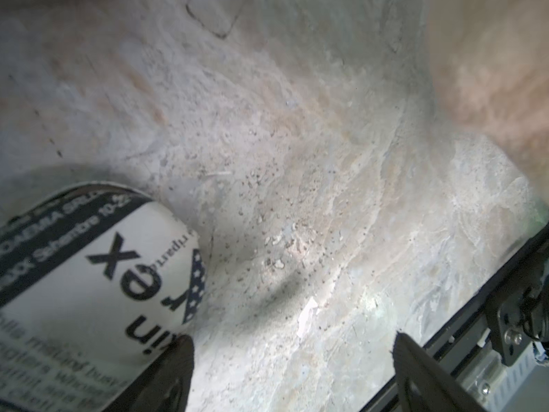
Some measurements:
Determine the distance from the spot at (495, 331) to the white labelled container @ (82, 272). Give it in cm.
About 28.3 centimeters.
Determine the distance from the spot at (521, 346) to the spot at (271, 71). Give it in cm.
About 30.2 centimeters.
Determine the distance from the spot at (413, 137) to the spot at (120, 371). Give it in cm.
About 17.7 centimeters.
Determine the distance from the spot at (523, 298) to the spot at (263, 210). Give it in cm.
About 25.2 centimeters.
